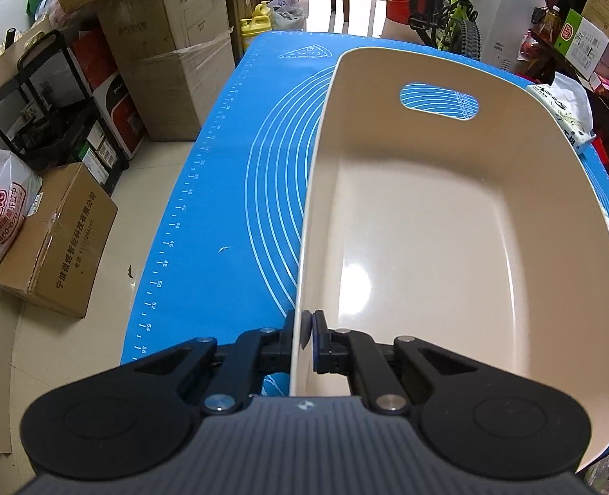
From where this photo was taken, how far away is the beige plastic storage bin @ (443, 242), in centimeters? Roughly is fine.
Around 24 cm.
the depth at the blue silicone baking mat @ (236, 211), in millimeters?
Around 267 mm.
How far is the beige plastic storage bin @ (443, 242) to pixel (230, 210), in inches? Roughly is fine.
Around 8 in.
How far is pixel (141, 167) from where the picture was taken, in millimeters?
Around 916 mm.
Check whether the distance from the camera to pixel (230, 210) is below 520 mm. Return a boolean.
True
